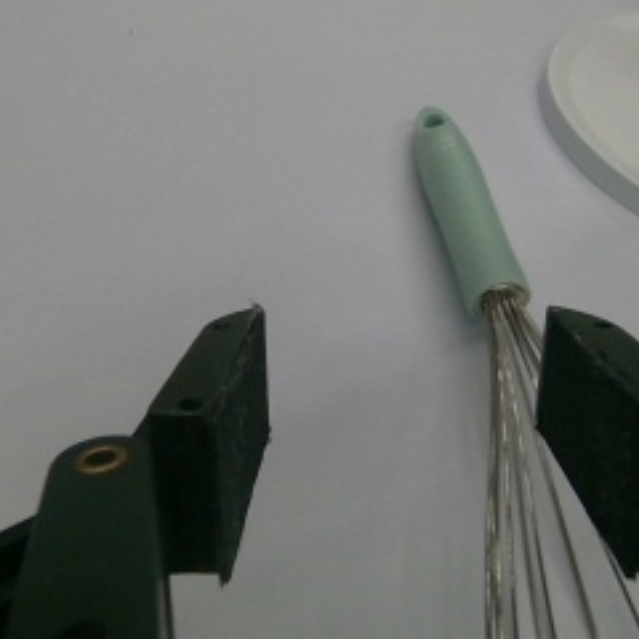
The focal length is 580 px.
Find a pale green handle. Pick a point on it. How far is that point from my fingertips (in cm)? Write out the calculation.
Where the fingertips would meet: pixel (395, 330), depth ≈ 11.2 cm
Pale green handle: pixel (453, 187), depth ≈ 22.6 cm
Forward = object depth - fingertip depth = 22.6 - 11.2 = 11.4 cm
Right of the fingertips ≈ 3.3 cm
Down from the fingertips ≈ -5.4 cm
Distance = sqrt(forward^2 + right^2 + down^2) = sqrt(11.4^2 + 3.3^2 + (-5.4)^2) = 13.0 cm
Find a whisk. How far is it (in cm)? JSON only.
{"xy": [491, 275], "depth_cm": 19.4}
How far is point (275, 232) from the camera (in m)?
0.233
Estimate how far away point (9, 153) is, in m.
0.248
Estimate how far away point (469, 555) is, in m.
0.166
